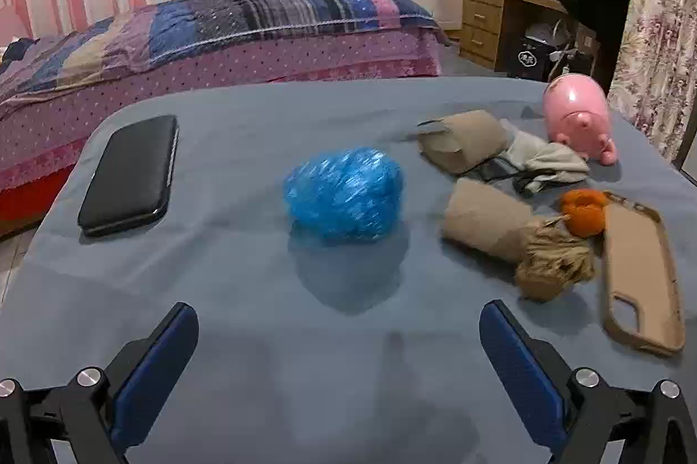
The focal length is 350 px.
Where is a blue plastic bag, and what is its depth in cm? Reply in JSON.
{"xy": [344, 195], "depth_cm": 18.4}
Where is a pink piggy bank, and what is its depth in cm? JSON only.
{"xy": [574, 104], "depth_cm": 26.3}
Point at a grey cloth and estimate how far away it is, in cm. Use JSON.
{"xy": [338, 430], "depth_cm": 13.0}
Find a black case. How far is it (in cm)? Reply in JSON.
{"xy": [130, 185], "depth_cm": 24.4}
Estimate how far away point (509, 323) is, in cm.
9.1
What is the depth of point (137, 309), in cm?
17.5
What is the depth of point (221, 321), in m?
0.173
